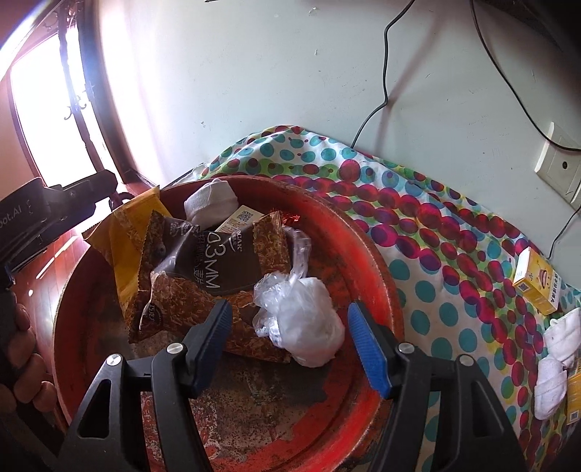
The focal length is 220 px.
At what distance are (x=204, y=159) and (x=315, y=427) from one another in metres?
0.749

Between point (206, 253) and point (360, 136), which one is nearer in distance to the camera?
point (206, 253)

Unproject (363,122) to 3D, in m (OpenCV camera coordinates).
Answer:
(0.112, -0.189, 0.291)

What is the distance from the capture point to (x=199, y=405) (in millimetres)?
127

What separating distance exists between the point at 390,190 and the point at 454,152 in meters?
0.120

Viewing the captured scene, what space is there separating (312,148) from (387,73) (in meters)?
0.174

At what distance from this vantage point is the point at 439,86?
183 millimetres

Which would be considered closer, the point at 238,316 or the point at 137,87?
the point at 238,316

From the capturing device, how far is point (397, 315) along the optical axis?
0.134m

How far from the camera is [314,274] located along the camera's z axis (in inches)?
7.98

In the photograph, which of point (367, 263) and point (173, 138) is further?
point (173, 138)

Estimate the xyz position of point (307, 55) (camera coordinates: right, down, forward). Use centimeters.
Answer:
(2.8, -30.9, 26.2)

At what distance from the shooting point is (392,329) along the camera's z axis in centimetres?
12.8

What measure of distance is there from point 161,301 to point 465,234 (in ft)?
1.047

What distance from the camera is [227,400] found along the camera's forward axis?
13.2 centimetres

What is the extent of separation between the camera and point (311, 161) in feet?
1.070

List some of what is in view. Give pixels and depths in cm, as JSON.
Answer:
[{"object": "yellow snack packet", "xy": [124, 247], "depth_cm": 18.5}, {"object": "round red tray", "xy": [367, 410], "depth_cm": 10.2}]

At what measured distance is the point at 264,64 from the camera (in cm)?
31.4
